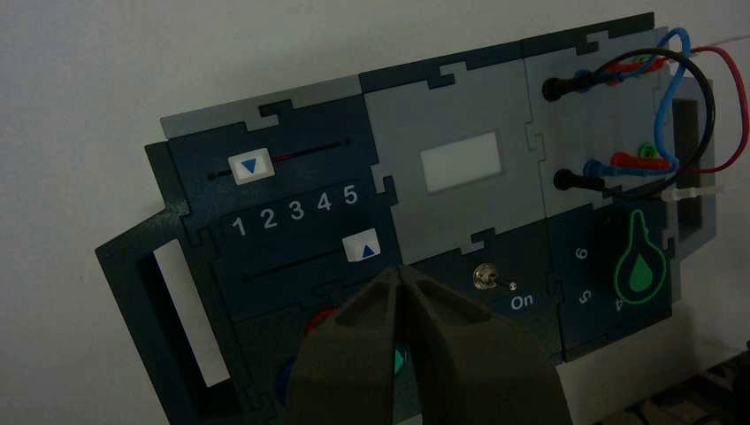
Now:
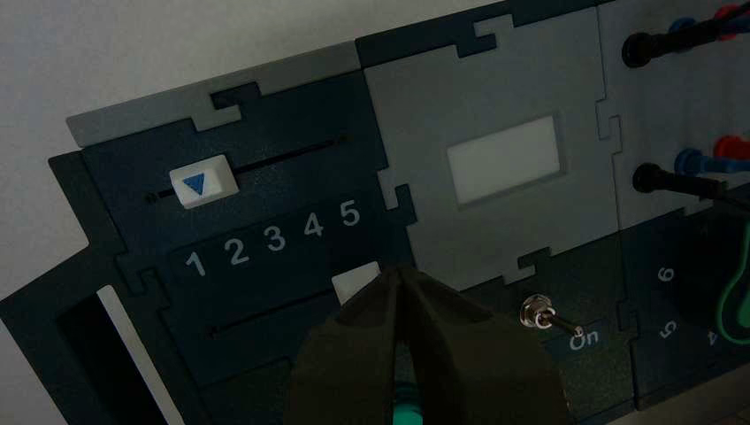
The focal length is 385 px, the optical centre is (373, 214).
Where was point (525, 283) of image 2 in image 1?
[477, 254]
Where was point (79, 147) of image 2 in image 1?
[166, 138]
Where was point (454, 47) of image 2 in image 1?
[425, 82]
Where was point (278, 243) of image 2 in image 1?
[298, 213]
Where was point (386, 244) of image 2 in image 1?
[376, 219]
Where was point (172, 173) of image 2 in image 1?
[230, 158]
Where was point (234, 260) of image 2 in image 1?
[267, 225]
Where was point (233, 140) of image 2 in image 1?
[272, 138]
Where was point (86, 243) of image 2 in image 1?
[163, 206]
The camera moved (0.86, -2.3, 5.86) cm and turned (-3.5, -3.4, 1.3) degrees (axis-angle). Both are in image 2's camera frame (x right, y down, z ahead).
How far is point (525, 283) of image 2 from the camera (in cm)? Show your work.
Match in image 1: (477, 254)
Lens distortion: small
Without the rotation = (477, 254) rotated by (3.5, 3.4, -1.3) degrees = (502, 228)
Shift in y = 228 - 283 = -55 px
Pixels from centre = 228 - 214 = 14 px
Depth = (focal length · move down - pixels from centre · move ahead) / shift = (385 · (-2.3) - 14 · 5.86) / (-55) = (-885.5 - 82.04) / (-55) = -967.54 / (-55) = 17.6 cm
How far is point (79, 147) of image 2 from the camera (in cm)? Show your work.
Match in image 1: (166, 138)
Lens distortion: small
Without the rotation = (166, 138) rotated by (3.5, 3.4, -1.3) degrees = (190, 120)
Shift in x = 190 - 79 = 111 px
Pixels from centre = 190 - 373 = -183 px
Depth = (focal length · move right - pixels from centre · move ahead) / shift = (385 · 0.86 - (-183) · 5.86) / 111 = (331.1 - (-1072.38)) / 111 = 1403.48 / 111 = 12.6 cm
